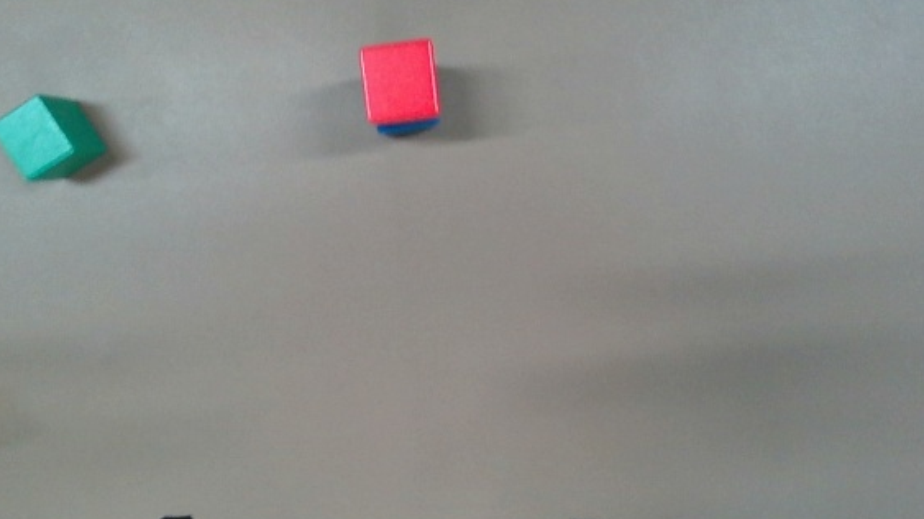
Can I get the width of the red block @ <399, 74>? Tell me briefly.
Answer:
5 centimetres
What's the depth to the red block @ <399, 74>? Tell me briefly.
Answer:
Looks like 42 centimetres.
